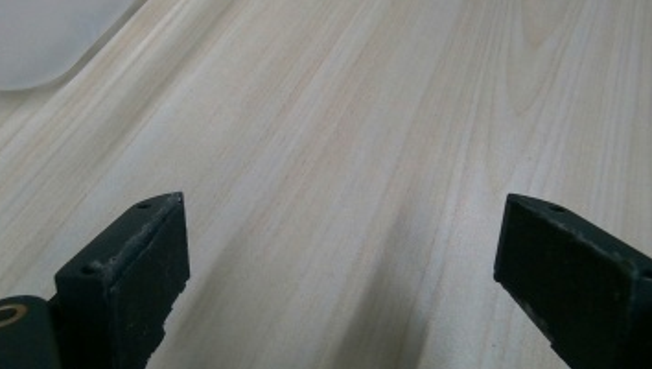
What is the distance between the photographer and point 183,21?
0.158 meters

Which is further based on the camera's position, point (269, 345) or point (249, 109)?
point (249, 109)

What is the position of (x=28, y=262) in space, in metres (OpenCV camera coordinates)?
(-0.086, 0.023, 0.110)

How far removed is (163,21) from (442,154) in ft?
0.397

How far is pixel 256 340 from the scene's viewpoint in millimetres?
113

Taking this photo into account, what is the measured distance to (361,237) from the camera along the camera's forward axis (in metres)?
0.133

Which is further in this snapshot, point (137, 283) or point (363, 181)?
point (363, 181)

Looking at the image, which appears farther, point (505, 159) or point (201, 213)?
point (505, 159)

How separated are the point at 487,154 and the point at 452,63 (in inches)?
1.75

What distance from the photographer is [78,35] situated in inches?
5.50

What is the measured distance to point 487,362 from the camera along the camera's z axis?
0.123 m

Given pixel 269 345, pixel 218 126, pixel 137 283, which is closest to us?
pixel 137 283

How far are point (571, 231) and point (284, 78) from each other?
11.6 cm

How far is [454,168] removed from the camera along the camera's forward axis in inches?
5.96

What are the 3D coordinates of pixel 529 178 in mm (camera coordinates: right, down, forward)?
(77, -2, 156)

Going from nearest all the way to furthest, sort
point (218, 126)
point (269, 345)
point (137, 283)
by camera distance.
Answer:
1. point (137, 283)
2. point (269, 345)
3. point (218, 126)

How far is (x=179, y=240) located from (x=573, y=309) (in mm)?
74

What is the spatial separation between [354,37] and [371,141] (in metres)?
0.051

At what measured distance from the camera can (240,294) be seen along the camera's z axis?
0.118 meters

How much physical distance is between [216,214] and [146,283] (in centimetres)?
5.6

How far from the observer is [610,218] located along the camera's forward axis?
0.154 metres

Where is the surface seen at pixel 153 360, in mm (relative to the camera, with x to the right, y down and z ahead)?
(-47, 48, 106)

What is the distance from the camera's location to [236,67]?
0.502 ft
